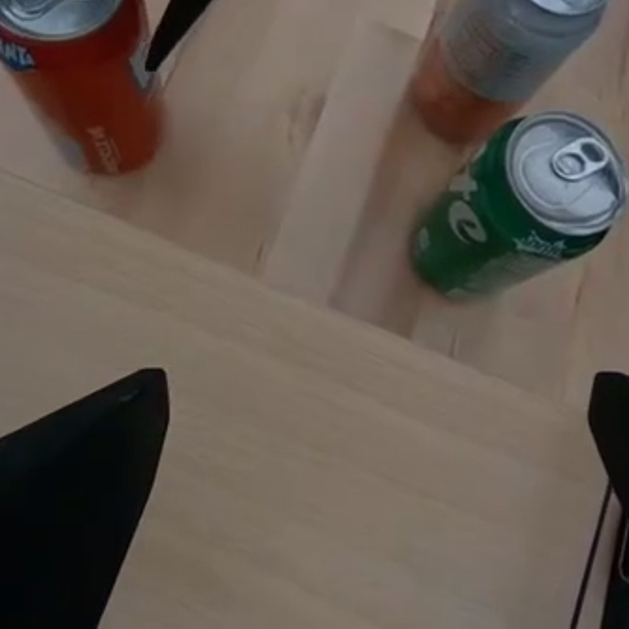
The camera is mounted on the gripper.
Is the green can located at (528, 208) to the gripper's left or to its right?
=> The green can located at (528, 208)? right.
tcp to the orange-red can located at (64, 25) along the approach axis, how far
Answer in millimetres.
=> 153 millimetres ahead.
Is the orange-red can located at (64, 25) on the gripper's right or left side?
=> Pretty sure it's left.
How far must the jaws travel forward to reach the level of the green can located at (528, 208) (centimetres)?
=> 14.4 centimetres along the approach axis.
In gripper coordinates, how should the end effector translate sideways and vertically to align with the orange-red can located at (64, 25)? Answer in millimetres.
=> The gripper should go 111 millimetres left and 73 millimetres up.
